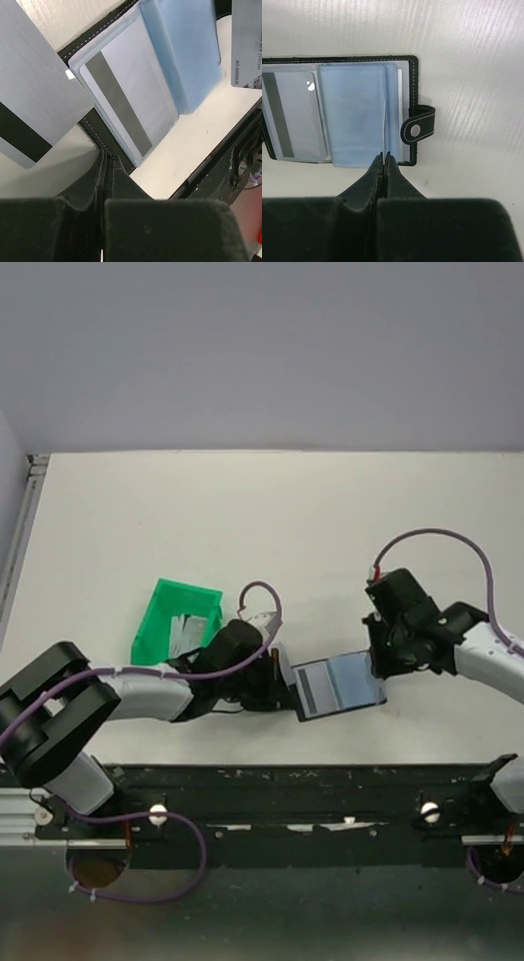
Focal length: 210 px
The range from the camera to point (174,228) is 3.1 cm.
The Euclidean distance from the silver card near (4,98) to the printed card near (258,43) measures 18.1 cm.
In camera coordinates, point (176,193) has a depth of 25.8 cm.
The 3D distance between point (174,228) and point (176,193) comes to 24.0 cm.
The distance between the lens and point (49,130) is 11.8 cm.
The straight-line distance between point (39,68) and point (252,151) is 35.6 cm.
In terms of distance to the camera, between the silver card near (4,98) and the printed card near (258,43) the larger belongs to the printed card.
